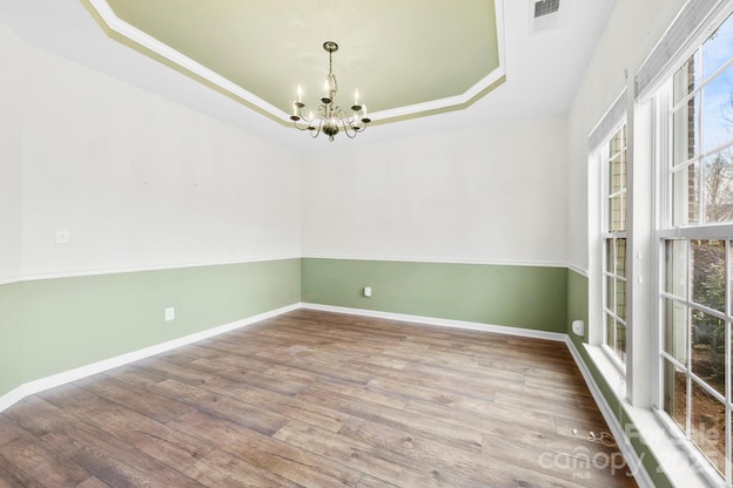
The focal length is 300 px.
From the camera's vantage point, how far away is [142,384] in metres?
2.46

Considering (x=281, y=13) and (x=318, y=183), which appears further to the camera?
(x=318, y=183)

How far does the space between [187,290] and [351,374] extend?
7.01ft

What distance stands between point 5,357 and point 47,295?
1.55 feet

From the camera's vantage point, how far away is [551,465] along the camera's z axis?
1.54 m

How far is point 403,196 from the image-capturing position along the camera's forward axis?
431 cm

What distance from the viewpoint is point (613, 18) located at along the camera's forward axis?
1807 mm

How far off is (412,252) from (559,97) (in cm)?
242

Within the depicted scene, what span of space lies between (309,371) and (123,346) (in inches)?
70.6

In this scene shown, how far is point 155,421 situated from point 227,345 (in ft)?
4.54

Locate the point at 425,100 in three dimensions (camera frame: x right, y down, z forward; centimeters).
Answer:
(68, -164, 340)

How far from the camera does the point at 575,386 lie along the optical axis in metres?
2.34

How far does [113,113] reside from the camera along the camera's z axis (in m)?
2.78

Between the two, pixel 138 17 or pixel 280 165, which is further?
pixel 280 165

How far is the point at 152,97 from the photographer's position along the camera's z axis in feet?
10.0

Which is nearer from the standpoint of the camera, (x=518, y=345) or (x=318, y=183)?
(x=518, y=345)

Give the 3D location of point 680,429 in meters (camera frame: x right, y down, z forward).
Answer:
(1.38, 0.82, 1.30)

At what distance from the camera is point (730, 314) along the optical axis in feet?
3.29

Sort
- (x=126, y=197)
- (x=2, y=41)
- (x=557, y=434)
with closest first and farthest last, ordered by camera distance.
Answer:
(x=557, y=434), (x=2, y=41), (x=126, y=197)

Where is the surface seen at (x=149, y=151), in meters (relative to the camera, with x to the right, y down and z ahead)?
(-2.19, -0.93, 3.06)

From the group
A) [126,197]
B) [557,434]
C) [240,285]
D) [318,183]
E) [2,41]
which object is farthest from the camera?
[318,183]

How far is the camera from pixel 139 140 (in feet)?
9.72

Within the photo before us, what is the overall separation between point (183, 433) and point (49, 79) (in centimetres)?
288
